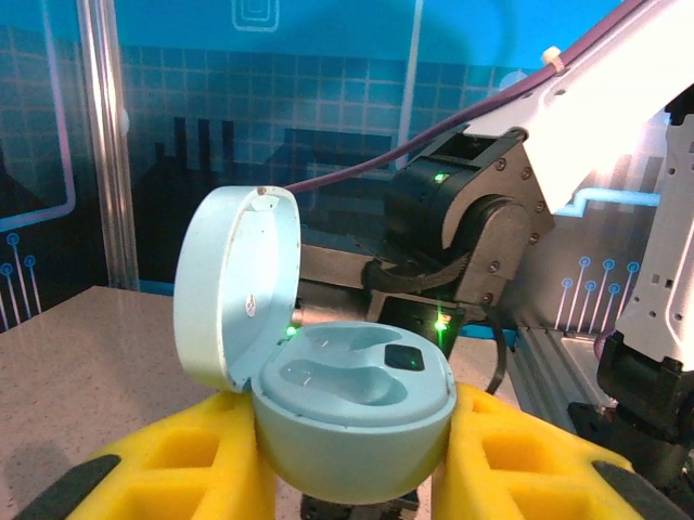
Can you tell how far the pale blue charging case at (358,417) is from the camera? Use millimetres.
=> 66 millimetres
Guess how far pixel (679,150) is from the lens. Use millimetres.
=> 315 millimetres
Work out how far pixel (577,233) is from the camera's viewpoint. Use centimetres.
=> 65.5 centimetres
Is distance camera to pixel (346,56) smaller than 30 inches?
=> yes
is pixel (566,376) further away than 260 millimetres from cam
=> yes
